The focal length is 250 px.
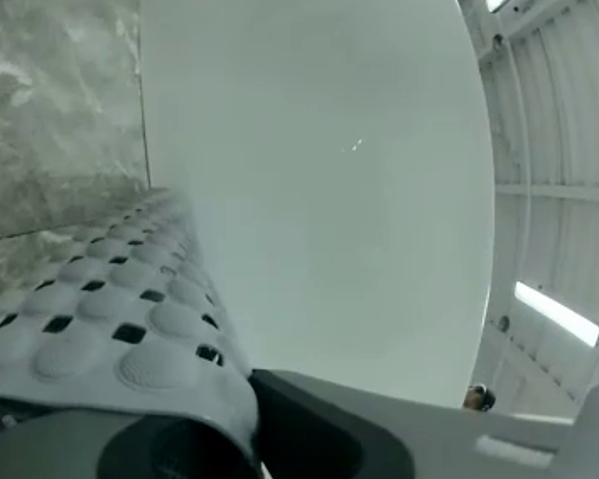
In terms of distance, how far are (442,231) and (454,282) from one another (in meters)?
0.084

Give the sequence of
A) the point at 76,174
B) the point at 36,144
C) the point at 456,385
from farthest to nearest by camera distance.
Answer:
the point at 456,385 > the point at 76,174 > the point at 36,144

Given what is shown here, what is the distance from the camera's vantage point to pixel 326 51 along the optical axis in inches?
13.46

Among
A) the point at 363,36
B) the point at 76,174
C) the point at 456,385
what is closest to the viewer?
the point at 76,174

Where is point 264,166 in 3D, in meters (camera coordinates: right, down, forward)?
(-0.051, -0.111, 0.374)

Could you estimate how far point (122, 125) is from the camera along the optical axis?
0.327 meters

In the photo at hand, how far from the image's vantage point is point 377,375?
0.418 metres

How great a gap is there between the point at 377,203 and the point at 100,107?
430 millimetres

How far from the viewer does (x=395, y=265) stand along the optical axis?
1.268ft

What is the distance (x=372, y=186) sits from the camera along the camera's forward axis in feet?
1.216

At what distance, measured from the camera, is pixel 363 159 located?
0.366 meters

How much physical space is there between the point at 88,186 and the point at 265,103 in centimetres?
27.8

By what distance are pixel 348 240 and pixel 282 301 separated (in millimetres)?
141

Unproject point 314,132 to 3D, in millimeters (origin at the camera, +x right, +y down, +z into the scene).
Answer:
(25, -156, 363)

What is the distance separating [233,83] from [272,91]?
0.064 metres

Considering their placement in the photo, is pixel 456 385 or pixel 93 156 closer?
pixel 93 156

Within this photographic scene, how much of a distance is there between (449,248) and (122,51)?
2.054 ft

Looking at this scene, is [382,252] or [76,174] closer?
[76,174]

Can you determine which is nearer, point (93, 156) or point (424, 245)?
point (93, 156)

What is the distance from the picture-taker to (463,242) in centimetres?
37.6

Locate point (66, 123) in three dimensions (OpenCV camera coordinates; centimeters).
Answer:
(-27.9, -15.0, 21.9)

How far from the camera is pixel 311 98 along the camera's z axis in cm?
35.5

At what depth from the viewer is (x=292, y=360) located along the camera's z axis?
422mm
